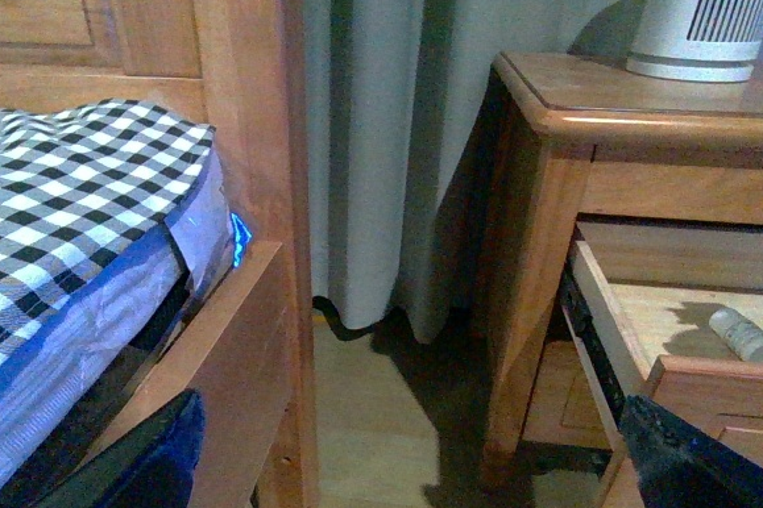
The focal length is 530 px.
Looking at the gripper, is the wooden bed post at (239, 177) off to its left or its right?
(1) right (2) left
(2)

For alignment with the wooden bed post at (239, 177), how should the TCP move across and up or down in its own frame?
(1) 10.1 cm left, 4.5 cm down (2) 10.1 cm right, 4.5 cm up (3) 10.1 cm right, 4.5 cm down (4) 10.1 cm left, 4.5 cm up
(1)

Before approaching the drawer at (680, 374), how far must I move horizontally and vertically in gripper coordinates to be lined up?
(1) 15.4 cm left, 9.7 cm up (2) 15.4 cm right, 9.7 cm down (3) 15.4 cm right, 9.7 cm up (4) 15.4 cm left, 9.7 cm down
(2)

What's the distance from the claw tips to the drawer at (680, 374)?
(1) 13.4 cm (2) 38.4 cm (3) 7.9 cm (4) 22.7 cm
(4)

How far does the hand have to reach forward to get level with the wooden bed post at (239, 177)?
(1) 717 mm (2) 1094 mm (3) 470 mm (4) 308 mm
(4)

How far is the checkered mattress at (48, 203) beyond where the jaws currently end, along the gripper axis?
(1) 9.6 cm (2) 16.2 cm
(2)

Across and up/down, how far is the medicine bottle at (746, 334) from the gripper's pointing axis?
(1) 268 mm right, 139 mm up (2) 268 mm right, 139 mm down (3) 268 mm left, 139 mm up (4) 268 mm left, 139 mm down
(2)

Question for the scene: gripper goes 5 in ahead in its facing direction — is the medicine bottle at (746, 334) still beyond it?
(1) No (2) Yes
(2)

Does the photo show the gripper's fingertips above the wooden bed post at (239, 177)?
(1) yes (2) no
(2)

